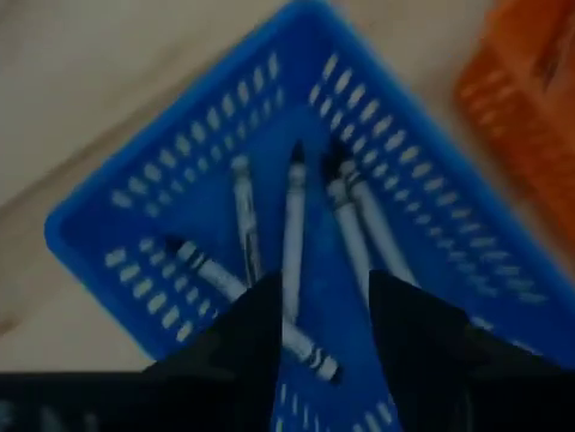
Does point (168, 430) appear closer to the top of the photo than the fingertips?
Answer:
no
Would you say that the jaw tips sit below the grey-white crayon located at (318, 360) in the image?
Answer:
no
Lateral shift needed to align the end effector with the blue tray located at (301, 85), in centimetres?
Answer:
0.8 to the left
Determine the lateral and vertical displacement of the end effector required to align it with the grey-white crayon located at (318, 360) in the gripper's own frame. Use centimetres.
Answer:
0.0 to the left, 6.1 down
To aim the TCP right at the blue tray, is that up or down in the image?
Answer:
up
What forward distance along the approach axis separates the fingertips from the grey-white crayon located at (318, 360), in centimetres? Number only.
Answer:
4.3
